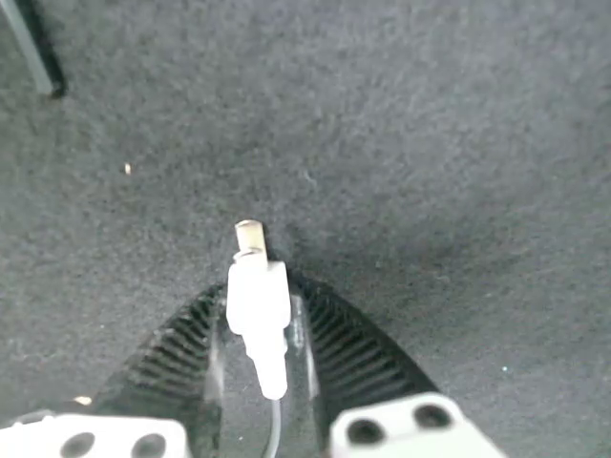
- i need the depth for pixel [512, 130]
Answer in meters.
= 0.114
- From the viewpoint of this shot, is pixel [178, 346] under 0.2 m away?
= Yep.
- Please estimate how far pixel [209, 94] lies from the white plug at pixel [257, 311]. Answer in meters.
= 0.058
